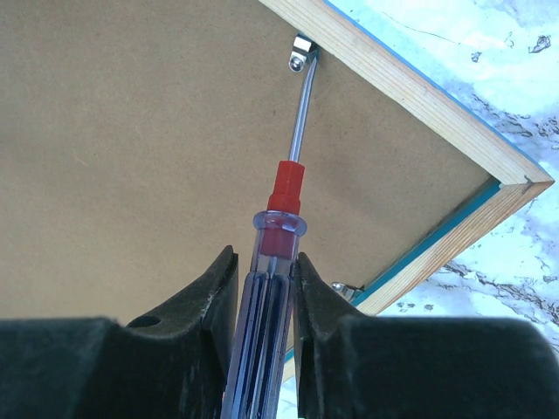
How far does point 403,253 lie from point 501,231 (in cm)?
5.7

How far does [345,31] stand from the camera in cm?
15.0

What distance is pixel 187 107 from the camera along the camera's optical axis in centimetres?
19.0

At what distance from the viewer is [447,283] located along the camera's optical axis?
0.739ft

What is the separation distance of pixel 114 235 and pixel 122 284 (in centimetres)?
5.3

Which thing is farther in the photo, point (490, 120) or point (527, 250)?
point (527, 250)

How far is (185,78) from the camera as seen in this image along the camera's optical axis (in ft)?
0.593

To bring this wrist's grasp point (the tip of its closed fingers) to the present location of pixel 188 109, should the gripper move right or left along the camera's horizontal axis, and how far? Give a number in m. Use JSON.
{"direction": "left", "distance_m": 0.047}

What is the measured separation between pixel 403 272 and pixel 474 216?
5.4cm

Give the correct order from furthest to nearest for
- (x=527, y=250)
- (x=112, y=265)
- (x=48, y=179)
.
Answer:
(x=112, y=265) > (x=48, y=179) > (x=527, y=250)

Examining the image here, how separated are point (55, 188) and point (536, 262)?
1.054 feet

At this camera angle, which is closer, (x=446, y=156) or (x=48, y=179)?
(x=446, y=156)

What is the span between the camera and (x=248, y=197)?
216mm

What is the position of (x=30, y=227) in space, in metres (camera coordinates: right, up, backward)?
(-0.202, -0.012, -0.271)

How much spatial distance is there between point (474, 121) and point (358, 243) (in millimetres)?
98

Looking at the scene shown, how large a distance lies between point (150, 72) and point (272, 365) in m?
0.159

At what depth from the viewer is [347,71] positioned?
16.5cm

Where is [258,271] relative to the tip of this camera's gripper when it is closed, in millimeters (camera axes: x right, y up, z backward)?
(-2, -2, 29)

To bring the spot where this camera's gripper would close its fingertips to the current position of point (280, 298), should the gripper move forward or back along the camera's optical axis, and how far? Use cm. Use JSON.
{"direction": "back", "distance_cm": 3.3}

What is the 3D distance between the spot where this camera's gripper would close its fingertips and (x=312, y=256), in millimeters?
90

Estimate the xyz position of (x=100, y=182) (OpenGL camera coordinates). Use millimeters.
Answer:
(-123, 20, -231)

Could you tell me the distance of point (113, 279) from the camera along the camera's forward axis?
0.284 m

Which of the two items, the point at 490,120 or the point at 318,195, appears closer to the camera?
the point at 490,120

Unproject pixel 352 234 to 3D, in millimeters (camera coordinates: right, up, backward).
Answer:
(45, -14, -219)

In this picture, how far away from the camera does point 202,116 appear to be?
0.191 m

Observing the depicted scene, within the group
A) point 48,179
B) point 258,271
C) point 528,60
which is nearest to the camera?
point 258,271

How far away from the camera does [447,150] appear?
0.177m
